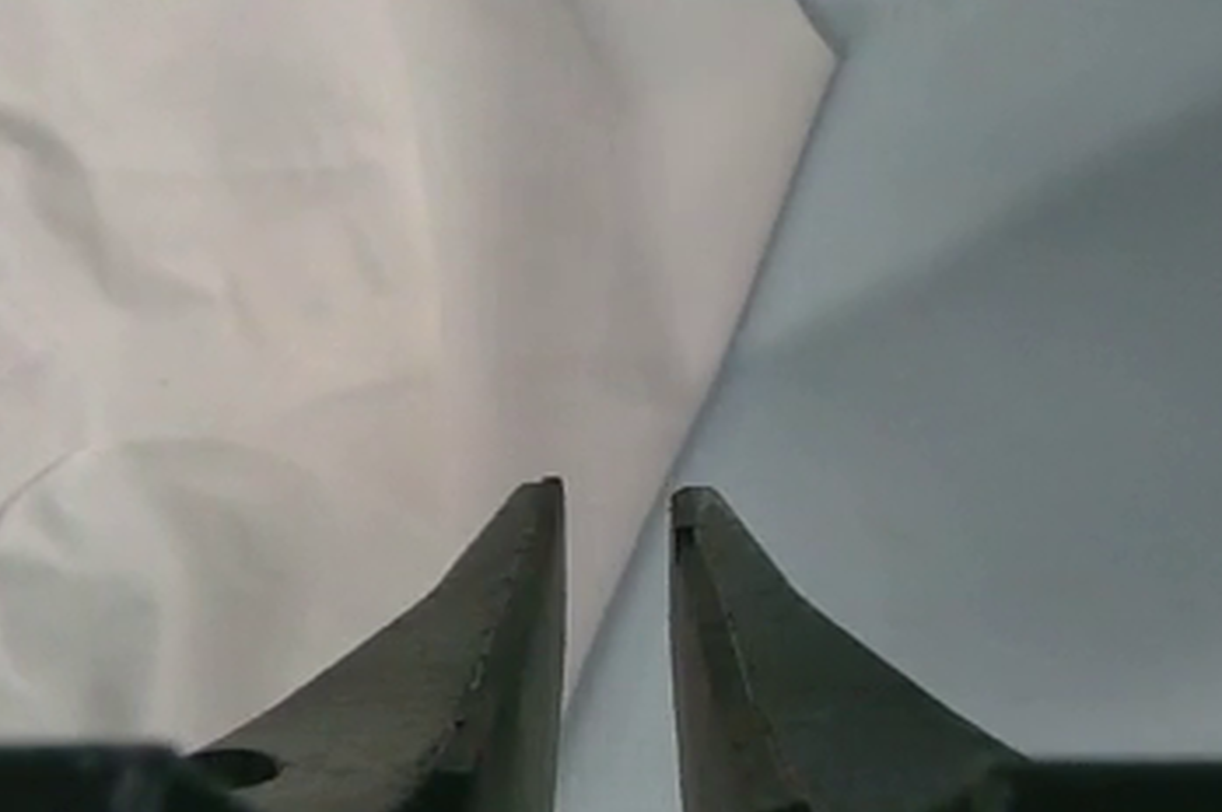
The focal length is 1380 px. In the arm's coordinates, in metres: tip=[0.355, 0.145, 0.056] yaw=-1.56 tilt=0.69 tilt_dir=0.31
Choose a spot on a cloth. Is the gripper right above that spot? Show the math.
Cloth: at (155, 99)
Where the gripper would land: (685, 388)
Gap right in the picture ≈ -0.079 m
Gap up in the picture ≈ 0.039 m
Picture right, in the arm's axes = (cos(yaw), sin(yaw)) = (cos(-1.56), sin(-1.56)) = (0.011, -1.000)
Picture up, in the arm's axes = (-sin(yaw), cos(yaw)) = (1.000, 0.011)
Move = gap right * picture right + gap up * picture up = -0.079 * (0.011, -1.000) + 0.039 * (1.000, 0.011) = (0.038, 0.079) m
Target = tip + move = (0.355, 0.145) + (0.038, 0.079) = (0.393, 0.224) m
Distance to move = sqrt(0.038^2 + 0.079^2) = 0.088 m
Lined up (within 0.02 m)? 0.088 >= 0.02, so no
